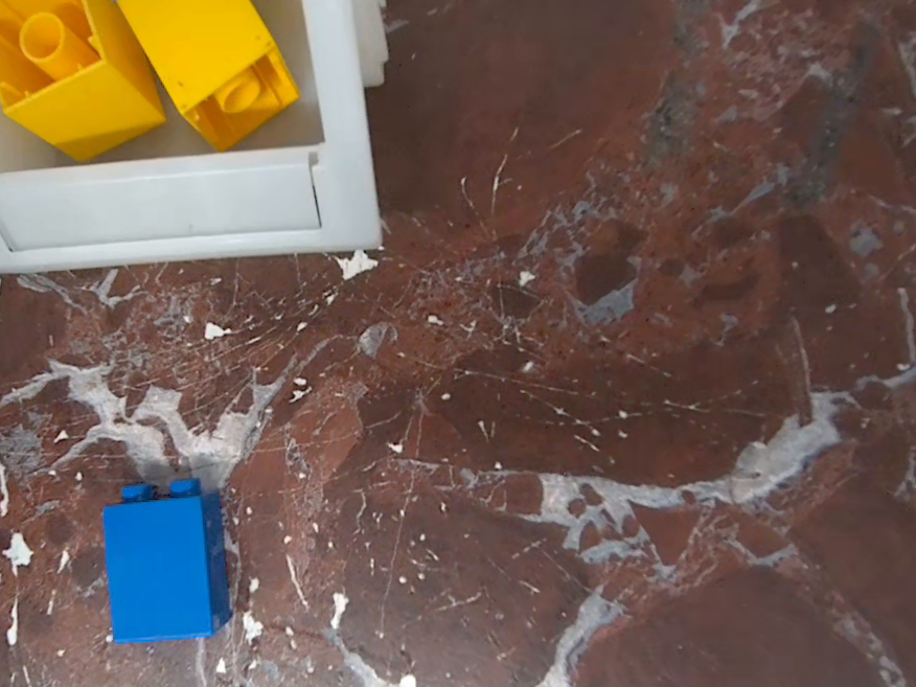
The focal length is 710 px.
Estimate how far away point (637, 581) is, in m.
0.204
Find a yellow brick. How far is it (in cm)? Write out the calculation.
Position in the image: (206, 39)
Endpoints: (158, 71), (256, 12)
Size in pixels = √((256 − 158)² + (71 − 12)²) = 114 px
True size ≈ 3.1 cm
Distance = focal length × true size ÷ size in pixels = 710 × 3.1 ÷ 114 = 19.3 cm
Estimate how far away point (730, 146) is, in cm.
20.6
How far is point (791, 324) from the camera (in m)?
0.201
